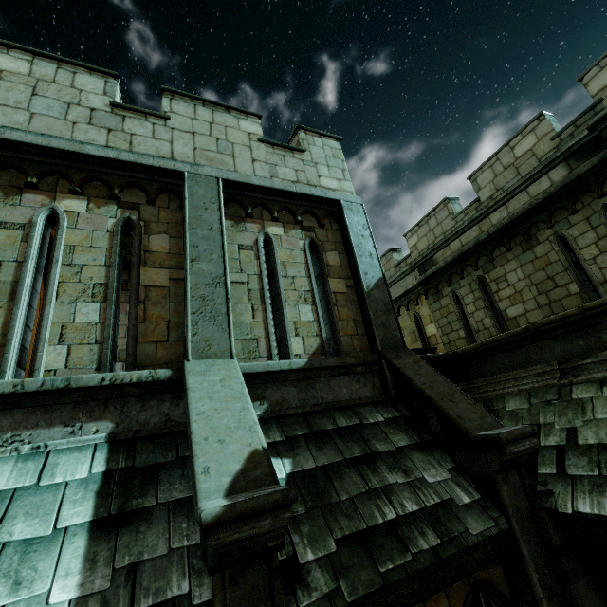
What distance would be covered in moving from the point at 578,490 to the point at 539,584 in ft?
3.51

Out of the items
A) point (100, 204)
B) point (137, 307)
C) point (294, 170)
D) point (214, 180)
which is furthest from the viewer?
point (294, 170)

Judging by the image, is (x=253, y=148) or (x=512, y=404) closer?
(x=512, y=404)

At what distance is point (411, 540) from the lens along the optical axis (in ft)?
10.1

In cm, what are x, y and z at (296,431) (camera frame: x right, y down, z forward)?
(-9, 170, 405)

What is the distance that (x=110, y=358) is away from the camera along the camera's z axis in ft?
12.8

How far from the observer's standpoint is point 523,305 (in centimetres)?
813

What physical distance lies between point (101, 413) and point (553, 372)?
6260 mm

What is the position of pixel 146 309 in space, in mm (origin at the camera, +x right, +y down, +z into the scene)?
(-2240, 88, 4332)

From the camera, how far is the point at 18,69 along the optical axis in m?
4.88

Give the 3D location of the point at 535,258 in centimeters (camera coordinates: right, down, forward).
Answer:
(602, -117, 788)

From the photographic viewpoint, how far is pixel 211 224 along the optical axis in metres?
5.06

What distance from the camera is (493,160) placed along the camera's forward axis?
8.66 m

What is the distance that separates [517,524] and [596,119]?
777 centimetres

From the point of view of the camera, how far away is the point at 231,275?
5.10 meters

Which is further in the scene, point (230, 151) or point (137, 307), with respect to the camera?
point (230, 151)

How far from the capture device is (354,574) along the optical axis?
2.71 metres

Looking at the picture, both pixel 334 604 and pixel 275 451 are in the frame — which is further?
pixel 275 451

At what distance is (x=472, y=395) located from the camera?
5.65 metres

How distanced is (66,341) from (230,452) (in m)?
2.63

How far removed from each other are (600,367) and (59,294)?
729cm

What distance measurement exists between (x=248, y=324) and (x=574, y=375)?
478cm

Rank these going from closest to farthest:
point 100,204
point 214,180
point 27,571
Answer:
point 27,571 → point 100,204 → point 214,180
